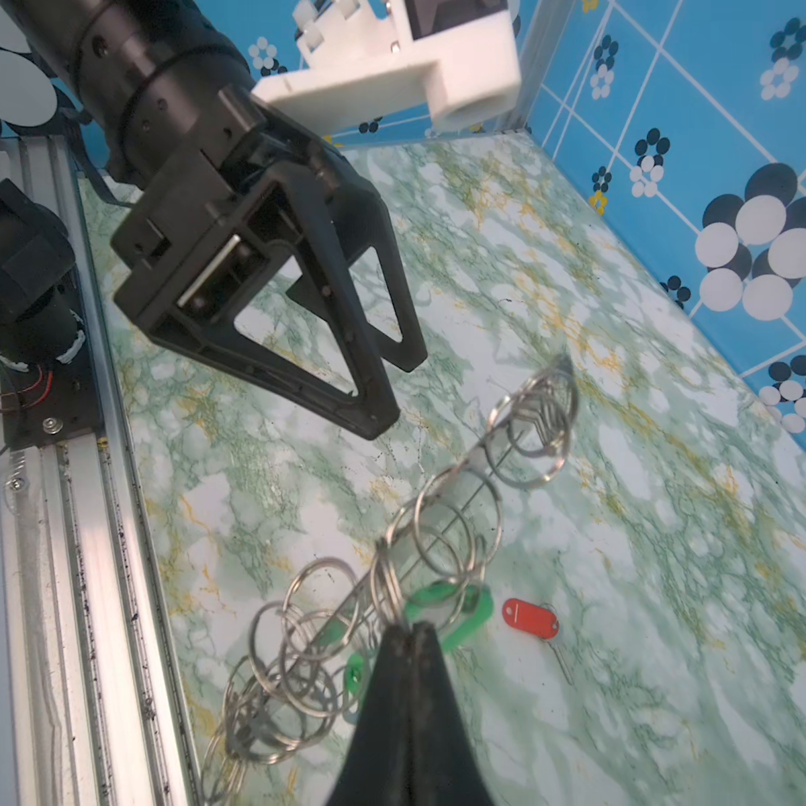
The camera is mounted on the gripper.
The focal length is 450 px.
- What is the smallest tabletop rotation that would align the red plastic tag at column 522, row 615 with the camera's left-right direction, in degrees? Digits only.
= 19
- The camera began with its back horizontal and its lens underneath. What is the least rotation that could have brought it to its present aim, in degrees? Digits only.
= 33
